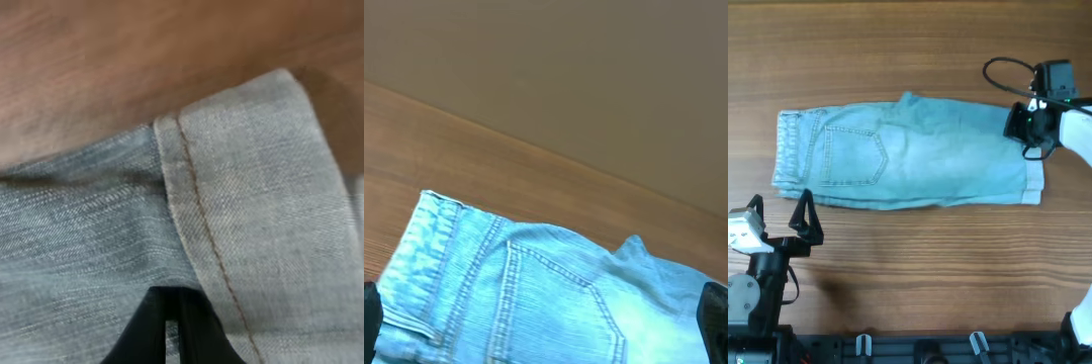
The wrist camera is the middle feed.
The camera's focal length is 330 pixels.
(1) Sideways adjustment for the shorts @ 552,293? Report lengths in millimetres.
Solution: 11 millimetres right.
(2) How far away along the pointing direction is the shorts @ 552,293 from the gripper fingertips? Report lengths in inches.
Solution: That'd be 7.1 inches.
